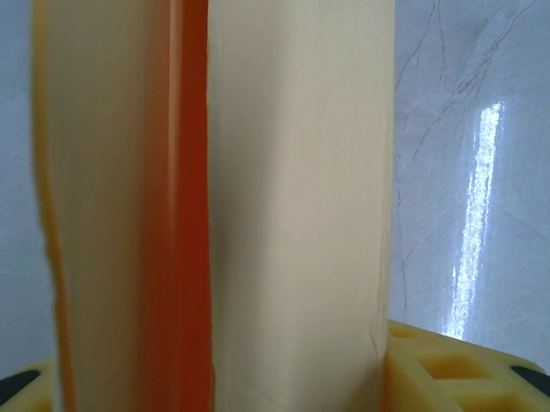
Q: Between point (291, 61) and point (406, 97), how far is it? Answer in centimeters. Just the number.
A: 12.5
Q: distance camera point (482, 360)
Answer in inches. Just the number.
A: 2.6
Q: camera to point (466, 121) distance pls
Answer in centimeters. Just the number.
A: 16.3
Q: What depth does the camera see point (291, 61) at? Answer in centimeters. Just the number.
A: 6.2
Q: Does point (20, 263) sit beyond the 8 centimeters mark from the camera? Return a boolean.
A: True
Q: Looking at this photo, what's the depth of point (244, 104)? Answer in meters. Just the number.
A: 0.062
